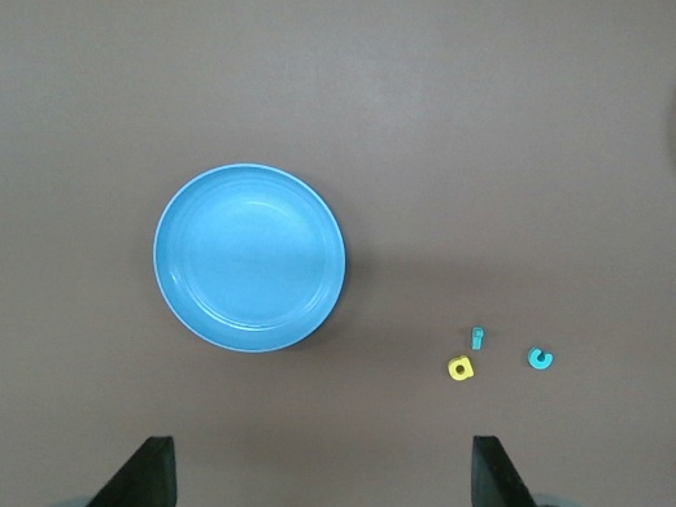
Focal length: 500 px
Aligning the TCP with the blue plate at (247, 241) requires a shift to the left.
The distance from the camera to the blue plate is five hundred thirty-six millimetres.
